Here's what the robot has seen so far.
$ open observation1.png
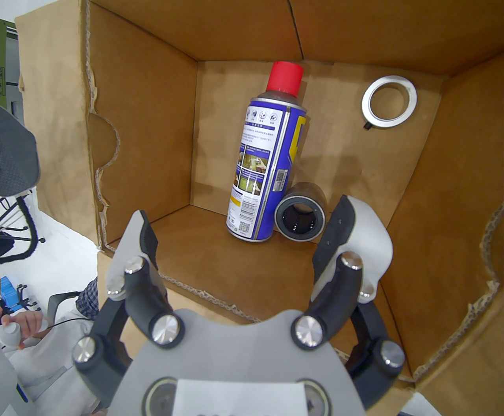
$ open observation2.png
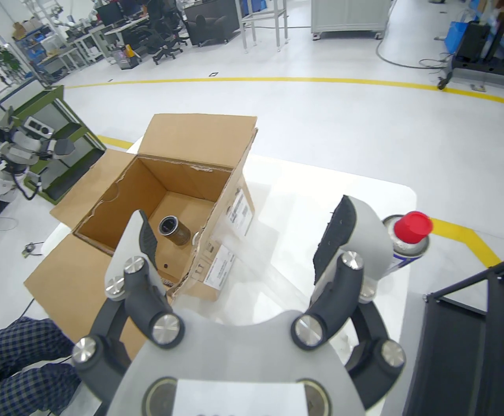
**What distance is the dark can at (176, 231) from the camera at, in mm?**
426 mm.

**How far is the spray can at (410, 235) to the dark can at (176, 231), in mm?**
417 mm.

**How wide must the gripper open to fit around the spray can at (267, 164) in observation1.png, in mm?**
62 mm.

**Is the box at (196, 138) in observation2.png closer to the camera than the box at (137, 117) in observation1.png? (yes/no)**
No.

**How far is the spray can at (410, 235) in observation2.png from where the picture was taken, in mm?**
215 mm.

